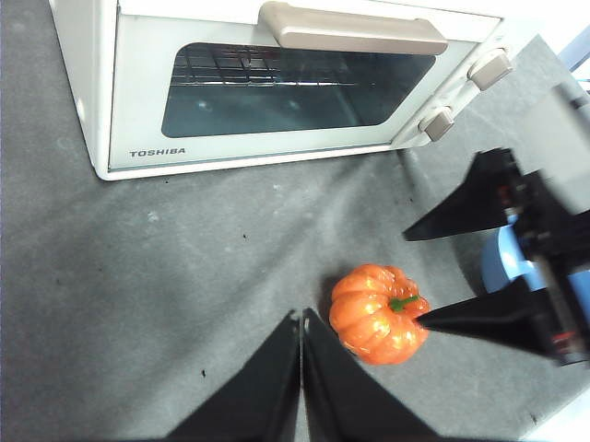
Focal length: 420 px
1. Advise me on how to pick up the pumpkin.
Grip it gently around its sides.
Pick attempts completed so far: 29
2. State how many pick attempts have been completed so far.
So far, 29 pick attempts have been completed.
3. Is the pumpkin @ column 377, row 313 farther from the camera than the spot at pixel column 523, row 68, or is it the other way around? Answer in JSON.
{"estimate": "spot at pixel column 523, row 68"}
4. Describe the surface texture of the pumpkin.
Its surface is shiny and divided into rounded, bulging ribs.
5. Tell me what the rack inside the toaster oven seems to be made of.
It seems to be made of thin metal wire.
